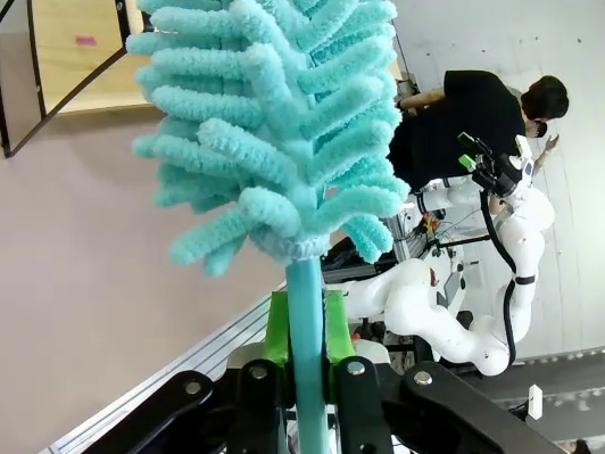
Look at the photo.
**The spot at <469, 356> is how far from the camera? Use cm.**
About 109.9 centimetres.

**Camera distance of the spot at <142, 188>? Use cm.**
About 70.0 centimetres.

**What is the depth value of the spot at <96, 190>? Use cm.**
About 60.9 centimetres.

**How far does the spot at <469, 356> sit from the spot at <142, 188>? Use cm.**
About 98.2 centimetres.

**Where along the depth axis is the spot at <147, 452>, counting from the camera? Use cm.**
About 7.9 centimetres.

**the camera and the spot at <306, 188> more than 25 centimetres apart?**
No.

